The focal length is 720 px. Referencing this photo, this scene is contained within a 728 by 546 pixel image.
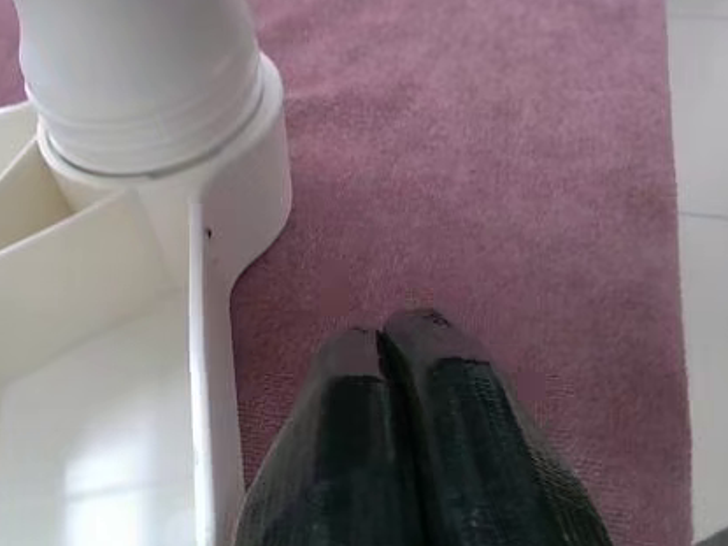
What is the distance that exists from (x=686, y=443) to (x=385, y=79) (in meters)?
0.18

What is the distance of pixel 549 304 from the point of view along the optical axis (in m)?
0.22

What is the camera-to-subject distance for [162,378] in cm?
19.7

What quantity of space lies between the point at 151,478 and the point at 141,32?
11.0 cm

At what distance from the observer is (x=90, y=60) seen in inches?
6.49

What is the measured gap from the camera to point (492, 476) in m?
0.06

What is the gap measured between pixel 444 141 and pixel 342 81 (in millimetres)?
54

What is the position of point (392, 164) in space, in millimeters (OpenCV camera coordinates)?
(10, -39, 260)

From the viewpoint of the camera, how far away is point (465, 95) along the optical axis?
0.28 metres

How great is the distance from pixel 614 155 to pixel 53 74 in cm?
18.3

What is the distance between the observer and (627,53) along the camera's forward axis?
0.953 feet

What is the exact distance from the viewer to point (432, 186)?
0.824 feet

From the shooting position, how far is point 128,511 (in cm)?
17.6

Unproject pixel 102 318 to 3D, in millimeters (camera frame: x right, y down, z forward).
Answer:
(-76, 13, 204)

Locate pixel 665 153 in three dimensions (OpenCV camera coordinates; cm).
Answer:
(10.5, -4.2, 25.5)

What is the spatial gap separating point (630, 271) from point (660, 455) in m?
0.06

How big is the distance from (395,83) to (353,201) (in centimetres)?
6.6

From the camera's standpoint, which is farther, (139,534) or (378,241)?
(378,241)

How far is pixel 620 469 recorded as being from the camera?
0.18 metres
